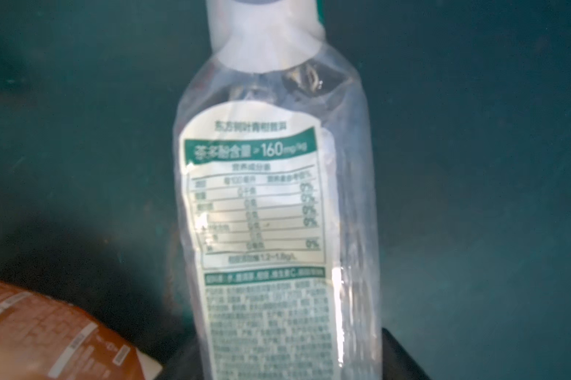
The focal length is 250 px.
the white bottle at (x=275, y=172) observed depth ... 7.0 cm
left/right shift for the white bottle at (x=275, y=172) ... left: 0.2 cm
